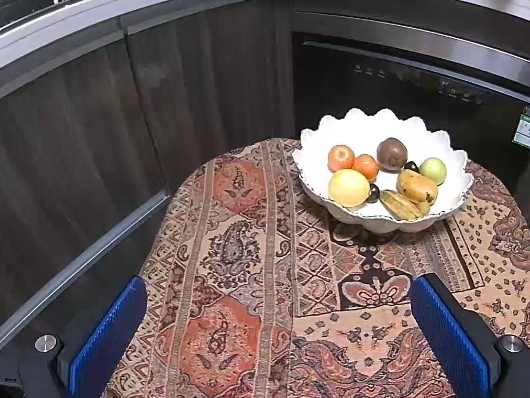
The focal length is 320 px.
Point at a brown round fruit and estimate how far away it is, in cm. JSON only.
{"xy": [391, 153], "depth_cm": 51.4}
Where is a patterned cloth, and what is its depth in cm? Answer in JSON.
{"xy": [262, 300], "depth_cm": 37.5}
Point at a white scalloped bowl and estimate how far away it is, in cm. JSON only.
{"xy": [454, 175], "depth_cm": 47.0}
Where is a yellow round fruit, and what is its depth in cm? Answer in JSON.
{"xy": [349, 187], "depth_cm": 45.5}
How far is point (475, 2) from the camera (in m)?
0.415
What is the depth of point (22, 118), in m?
0.335
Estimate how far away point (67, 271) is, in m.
0.474
